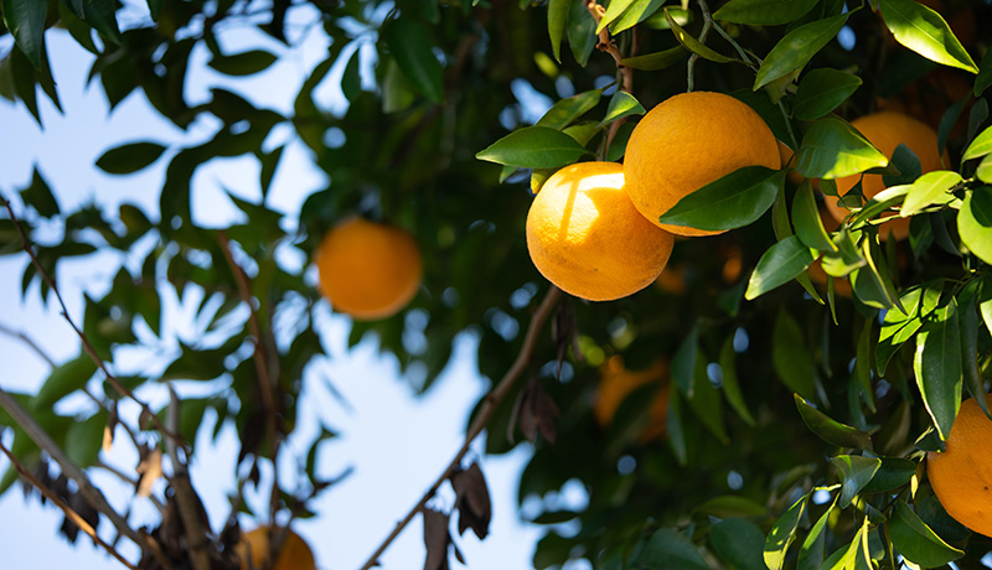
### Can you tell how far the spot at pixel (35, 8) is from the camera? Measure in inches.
The depth is 31.2 inches.

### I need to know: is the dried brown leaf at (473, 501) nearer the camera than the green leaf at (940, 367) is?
no

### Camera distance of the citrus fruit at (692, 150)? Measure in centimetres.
Around 65.6 centimetres.

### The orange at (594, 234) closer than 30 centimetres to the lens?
no

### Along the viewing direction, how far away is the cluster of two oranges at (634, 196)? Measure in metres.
Roughly 0.677 metres from the viewpoint.

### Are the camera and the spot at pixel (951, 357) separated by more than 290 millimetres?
yes

